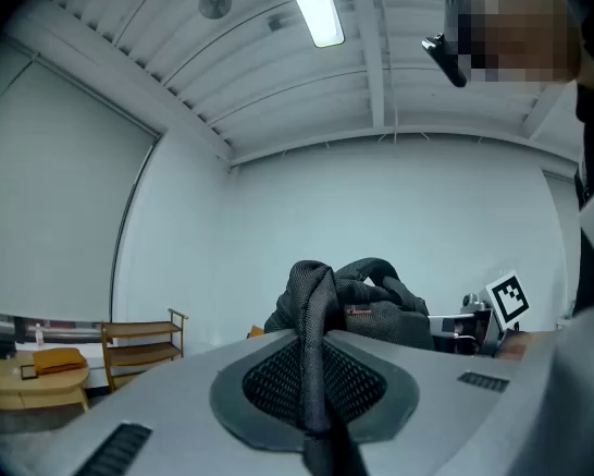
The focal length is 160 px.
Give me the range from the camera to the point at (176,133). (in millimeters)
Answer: approx. 1338 millimeters
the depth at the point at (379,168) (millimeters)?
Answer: approx. 1390 millimeters
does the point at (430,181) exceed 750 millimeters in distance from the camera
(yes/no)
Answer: yes
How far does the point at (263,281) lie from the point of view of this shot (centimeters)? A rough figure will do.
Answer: approx. 157 centimeters
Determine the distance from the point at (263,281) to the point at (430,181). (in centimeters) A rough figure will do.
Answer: approx. 183 centimeters
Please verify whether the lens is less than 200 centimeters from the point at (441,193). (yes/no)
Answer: yes
